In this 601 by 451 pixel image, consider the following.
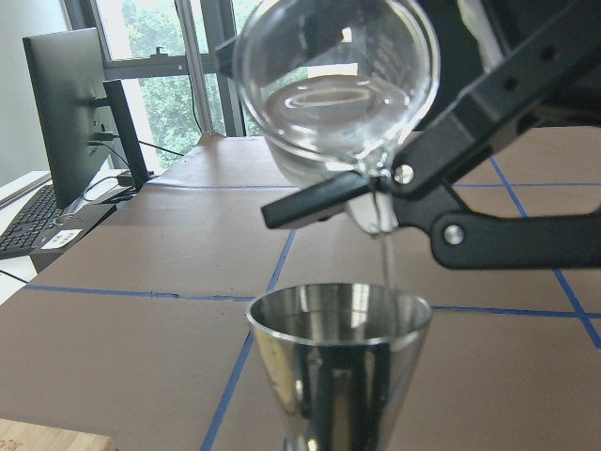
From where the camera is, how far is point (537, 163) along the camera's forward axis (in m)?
0.960

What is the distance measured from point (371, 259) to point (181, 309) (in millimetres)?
291

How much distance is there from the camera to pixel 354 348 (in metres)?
0.177

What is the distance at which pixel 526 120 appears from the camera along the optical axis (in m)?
0.114

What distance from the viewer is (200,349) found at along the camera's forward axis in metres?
0.532

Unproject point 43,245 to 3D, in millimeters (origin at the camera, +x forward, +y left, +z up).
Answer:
(890, 526, -36)

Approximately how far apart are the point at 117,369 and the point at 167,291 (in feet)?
0.498

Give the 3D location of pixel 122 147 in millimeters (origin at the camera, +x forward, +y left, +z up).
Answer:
(1081, 442, 200)

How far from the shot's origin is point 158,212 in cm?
90.2

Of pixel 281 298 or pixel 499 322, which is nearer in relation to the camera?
pixel 281 298

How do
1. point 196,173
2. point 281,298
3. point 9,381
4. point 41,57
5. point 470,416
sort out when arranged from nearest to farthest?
point 281,298 → point 470,416 → point 9,381 → point 41,57 → point 196,173

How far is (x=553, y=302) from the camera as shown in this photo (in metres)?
0.554

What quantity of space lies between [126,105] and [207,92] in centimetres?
30.2

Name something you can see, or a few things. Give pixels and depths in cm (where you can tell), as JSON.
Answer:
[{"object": "steel jigger", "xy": [339, 365], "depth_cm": 17.5}, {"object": "beaker", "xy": [333, 85]}]

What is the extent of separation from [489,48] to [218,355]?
1.554ft

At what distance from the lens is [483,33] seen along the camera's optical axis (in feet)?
0.384

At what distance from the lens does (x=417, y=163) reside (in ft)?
0.399

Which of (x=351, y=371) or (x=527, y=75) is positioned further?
(x=351, y=371)
